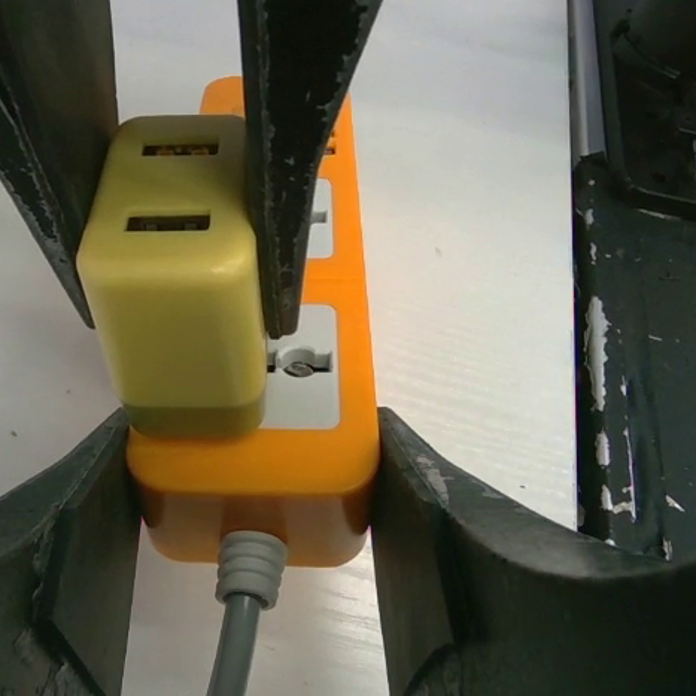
Copying the photo's arrangement of the orange plastic socket strip at column 271, row 480 and the yellow plug at column 166, row 257 onto a shelf, which side would the yellow plug at column 166, row 257 occupy, right or left?
left
To narrow the gap between the orange plastic socket strip at column 271, row 480 and the yellow plug at column 166, row 257 by nudging only the yellow plug at column 166, row 257, which side of the yellow plug at column 166, row 257 do you touch, left or right, in the camera's view?
left
